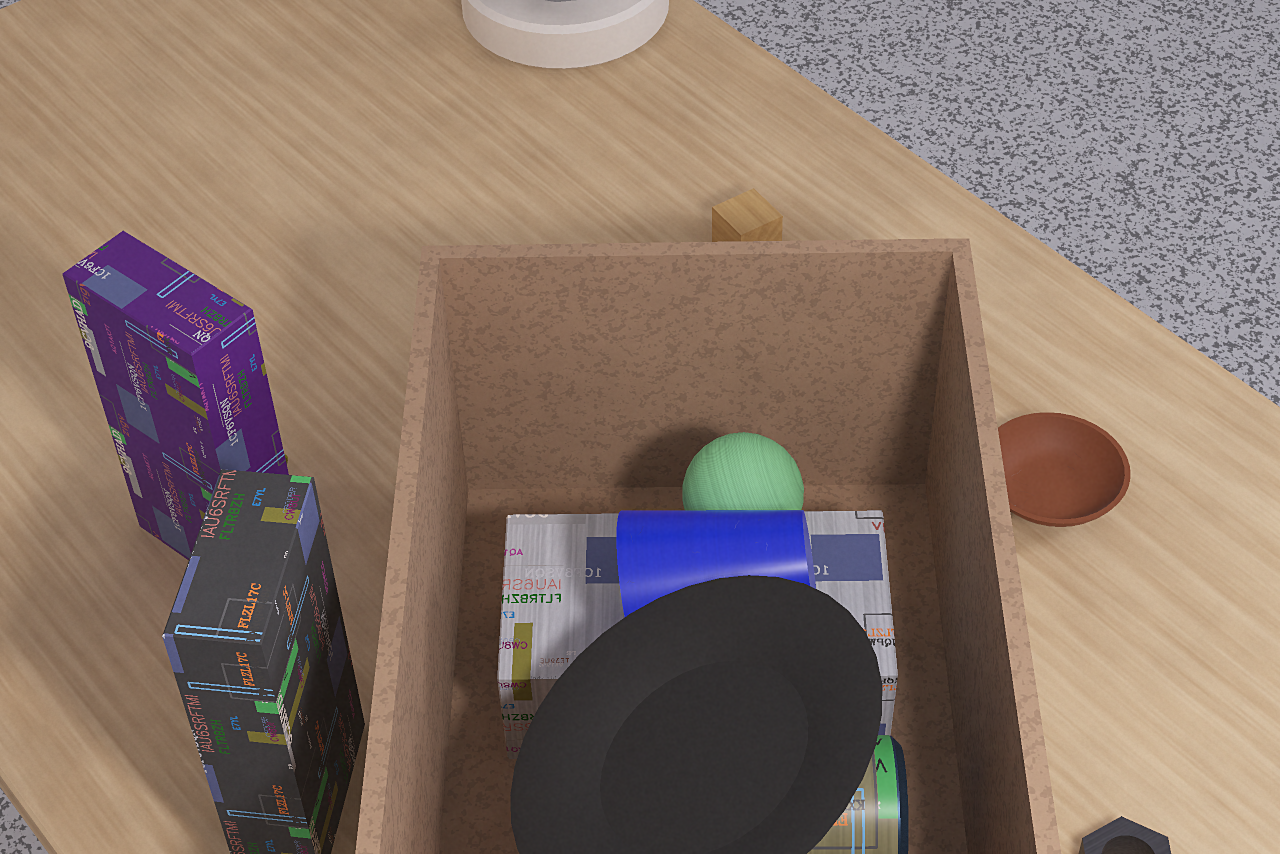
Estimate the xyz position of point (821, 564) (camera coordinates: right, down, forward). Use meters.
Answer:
(0.086, 0.065, 0.995)

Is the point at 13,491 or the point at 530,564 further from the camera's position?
the point at 13,491

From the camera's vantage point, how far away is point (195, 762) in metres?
1.013

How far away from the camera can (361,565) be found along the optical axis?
43.04 inches

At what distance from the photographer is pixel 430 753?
0.942m

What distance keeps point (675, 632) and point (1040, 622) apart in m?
0.244

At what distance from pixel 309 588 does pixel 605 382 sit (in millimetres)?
224

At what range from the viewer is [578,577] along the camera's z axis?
39.12 inches

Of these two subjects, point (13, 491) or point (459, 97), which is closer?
point (13, 491)

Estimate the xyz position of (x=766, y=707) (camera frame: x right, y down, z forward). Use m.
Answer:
(0.051, 0.114, 0.858)

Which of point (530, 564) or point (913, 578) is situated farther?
point (913, 578)

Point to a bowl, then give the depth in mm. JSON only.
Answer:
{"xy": [1061, 469], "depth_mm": 1122}

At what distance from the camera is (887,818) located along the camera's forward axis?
90.8 centimetres

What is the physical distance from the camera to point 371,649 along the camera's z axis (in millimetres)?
1057

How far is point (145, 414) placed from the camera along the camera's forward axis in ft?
3.335

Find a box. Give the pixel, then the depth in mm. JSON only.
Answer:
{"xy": [173, 382], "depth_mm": 972}

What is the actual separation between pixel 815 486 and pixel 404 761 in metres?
0.341

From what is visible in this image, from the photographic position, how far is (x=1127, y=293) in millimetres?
2122

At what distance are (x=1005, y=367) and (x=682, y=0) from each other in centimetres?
38.9
